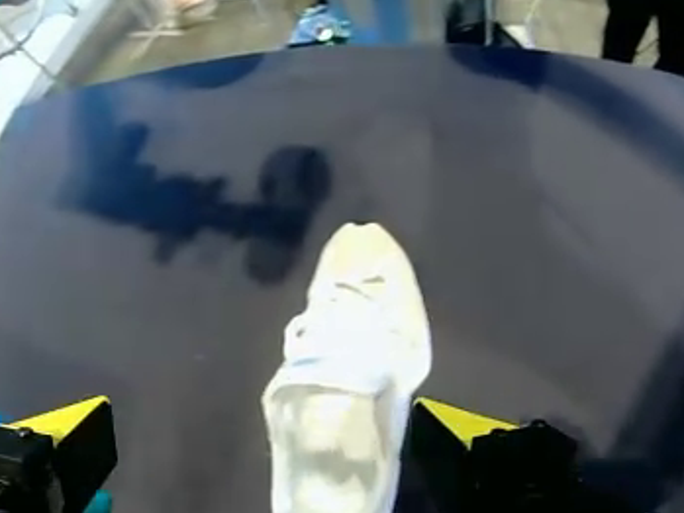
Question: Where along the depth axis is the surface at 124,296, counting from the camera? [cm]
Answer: ~45.4 cm

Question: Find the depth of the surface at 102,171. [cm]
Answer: ~55.0 cm

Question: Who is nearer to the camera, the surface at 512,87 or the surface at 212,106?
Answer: The surface at 512,87

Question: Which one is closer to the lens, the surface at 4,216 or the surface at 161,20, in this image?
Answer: The surface at 4,216

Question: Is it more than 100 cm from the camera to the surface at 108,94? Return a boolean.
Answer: False

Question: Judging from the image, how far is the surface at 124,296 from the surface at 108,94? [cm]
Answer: ~42.3 cm

